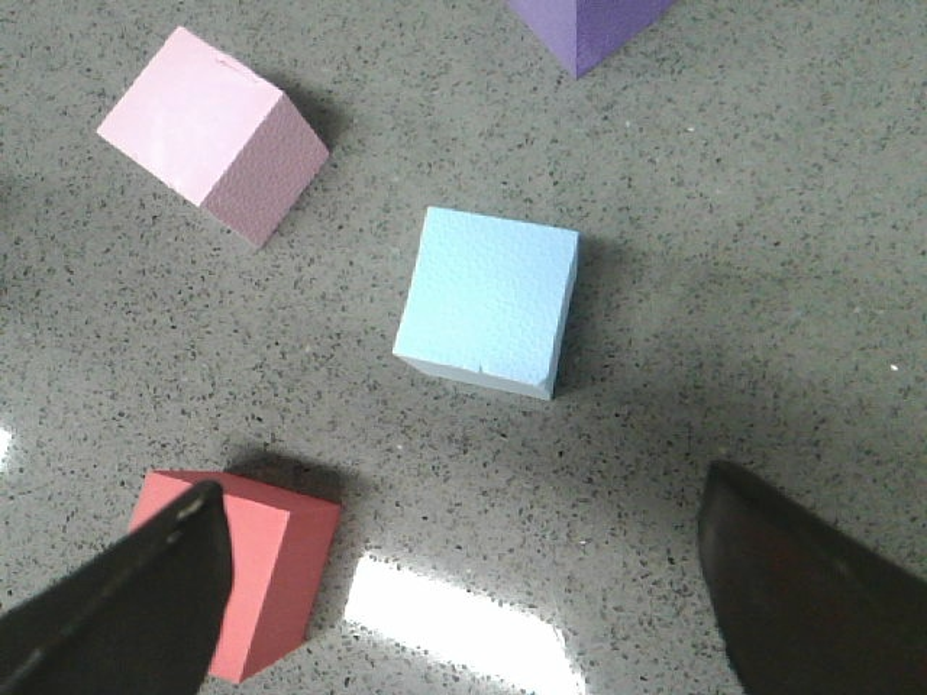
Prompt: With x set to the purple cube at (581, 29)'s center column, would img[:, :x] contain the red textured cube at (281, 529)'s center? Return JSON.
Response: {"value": "yes"}

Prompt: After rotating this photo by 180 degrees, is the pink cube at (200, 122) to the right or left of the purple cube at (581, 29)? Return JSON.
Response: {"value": "right"}

